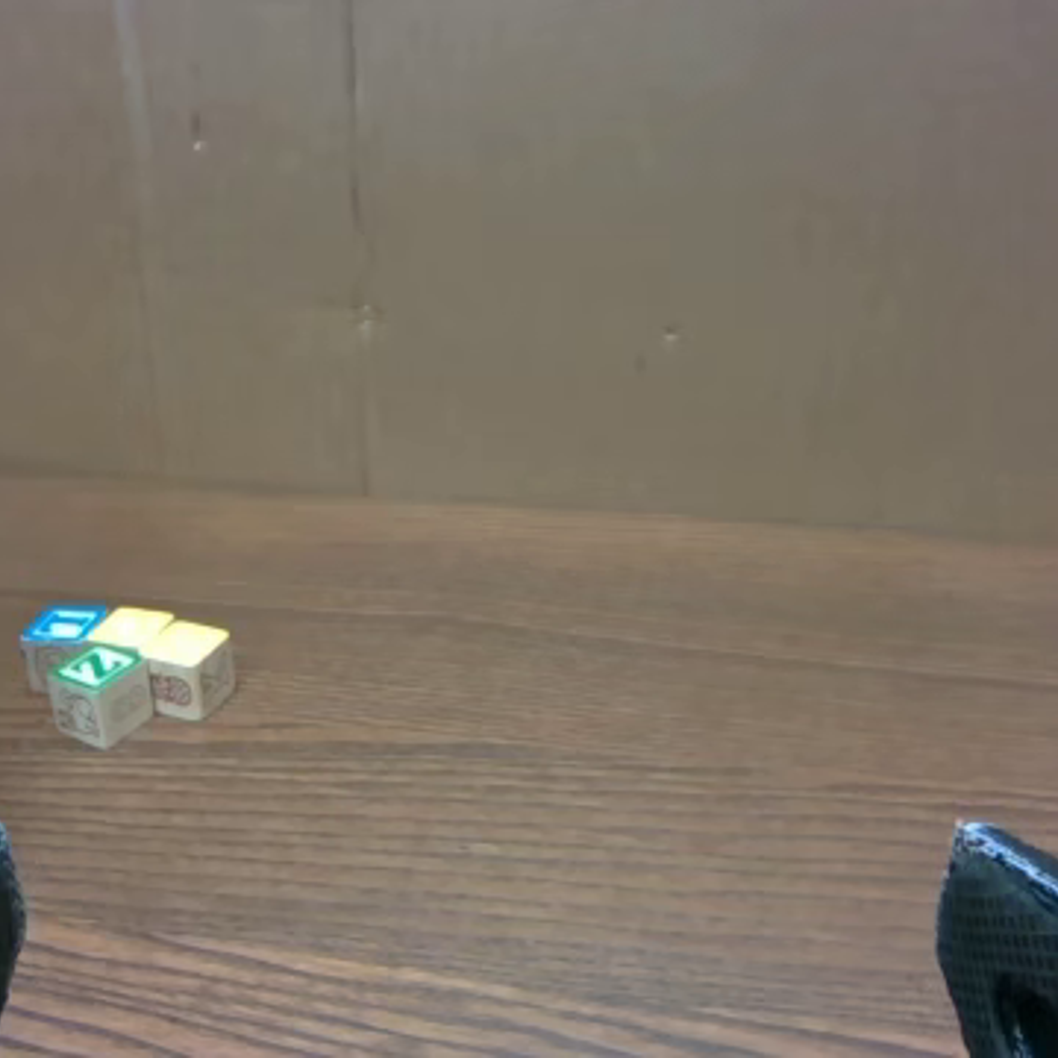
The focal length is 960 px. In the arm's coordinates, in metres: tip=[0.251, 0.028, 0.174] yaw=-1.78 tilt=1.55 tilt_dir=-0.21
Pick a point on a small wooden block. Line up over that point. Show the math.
Small wooden block: at (101, 709)
Spot straight below the gripper: below the picture
Gap right in the picture ≈ -0.156 m
Gap up in the picture ≈ 0.254 m
Picture right, in the arm's axes = (cos(yaw), sin(yaw)) = (cos(-1.78), sin(-1.78)) = (-0.208, -0.978)
Picture up, in the arm's axes = (-sin(yaw), cos(yaw)) = (0.978, -0.208)
Move = gap right * picture right + gap up * picture up = -0.156 * (-0.208, -0.978) + 0.254 * (0.978, -0.208) = (0.281, 0.100) m
Goal = tip + move = (0.251, 0.028) + (0.281, 0.100) = (0.532, 0.128) m
Length of the move = sqrt(0.281^2 + 0.100^2) = 0.298 m
Lined up before moving (within 0.02 m)? 0.298 >= 0.02, so no
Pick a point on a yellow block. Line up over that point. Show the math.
Yellow block: at (133, 627)
Spot straight below the gripper: below the picture
Gap right in the picture ≈ -0.156 m
Gap up in the picture ≈ 0.300 m
Picture right, in the arm's axes = (cos(yaw), sin(yaw)) = (cos(-1.78), sin(-1.78)) = (-0.208, -0.978)
Picture up, in the arm's axes = (-sin(yaw), cos(yaw)) = (0.978, -0.208)
Move = gap right * picture right + gap up * picture up = -0.156 * (-0.208, -0.978) + 0.300 * (0.978, -0.208) = (0.326, 0.090) m
Goal = tip + move = (0.251, 0.028) + (0.326, 0.090) = (0.577, 0.118) m
Length of the move = sqrt(0.326^2 + 0.090^2) = 0.338 m
Lined up before moving (within 0.02 m)? 0.338 >= 0.02, so no
